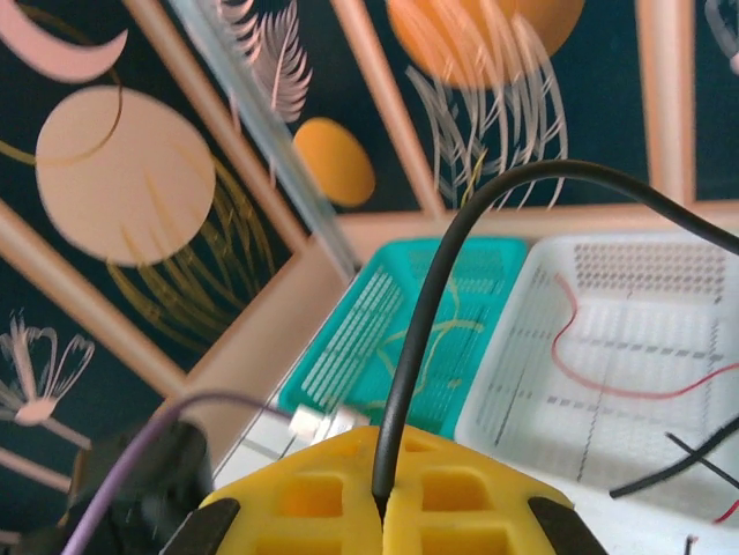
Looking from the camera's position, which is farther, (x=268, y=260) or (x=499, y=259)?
(x=268, y=260)

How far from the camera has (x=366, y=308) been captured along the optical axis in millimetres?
749

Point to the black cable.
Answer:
[424, 289]

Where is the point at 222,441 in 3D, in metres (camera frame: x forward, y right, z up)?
(0.764, -0.247, -0.267)

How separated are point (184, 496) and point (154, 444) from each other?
0.035 m

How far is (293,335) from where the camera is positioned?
0.922m

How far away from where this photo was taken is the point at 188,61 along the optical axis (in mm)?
721

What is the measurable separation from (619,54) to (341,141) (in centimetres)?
43.7

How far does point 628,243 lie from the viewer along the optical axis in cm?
57.1

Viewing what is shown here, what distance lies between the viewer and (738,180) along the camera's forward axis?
0.512 m

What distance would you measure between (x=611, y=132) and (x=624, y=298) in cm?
22.3

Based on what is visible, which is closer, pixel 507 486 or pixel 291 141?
pixel 507 486

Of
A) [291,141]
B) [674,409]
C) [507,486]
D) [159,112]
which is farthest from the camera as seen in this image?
[291,141]

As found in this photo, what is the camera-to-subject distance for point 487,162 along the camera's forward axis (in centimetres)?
66.5

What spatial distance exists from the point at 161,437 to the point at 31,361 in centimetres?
46.8

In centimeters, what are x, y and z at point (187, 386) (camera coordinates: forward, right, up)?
(75.8, -30.3, -17.4)

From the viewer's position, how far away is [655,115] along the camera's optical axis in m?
0.506

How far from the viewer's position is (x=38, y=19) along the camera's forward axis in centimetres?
57.2
